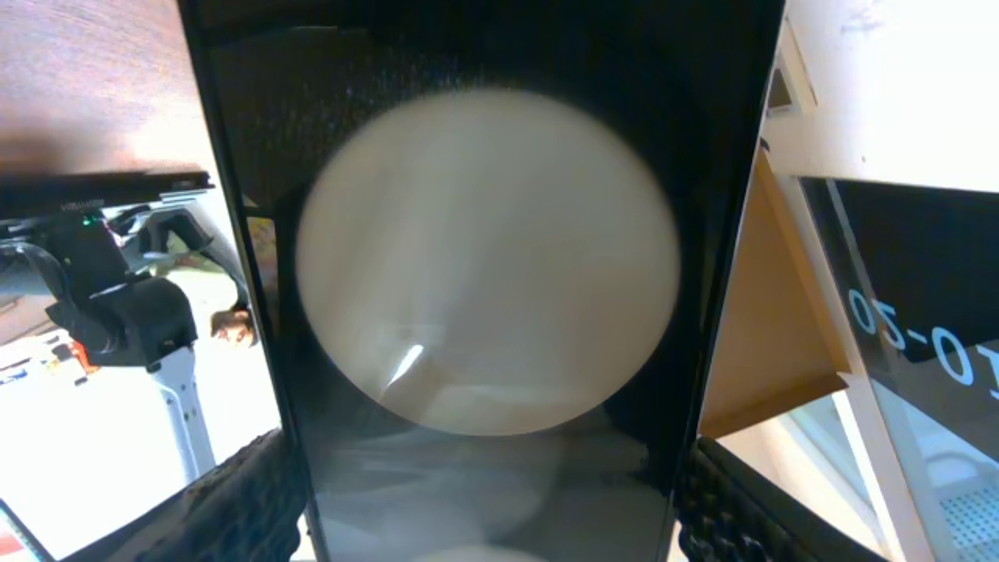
In gripper coordinates, the vertical delta from the gripper's pointing axis to the phone near x=484, y=281 is 3.8 cm up.
The camera is separated from the phone near x=484, y=281 by 7.7 cm.
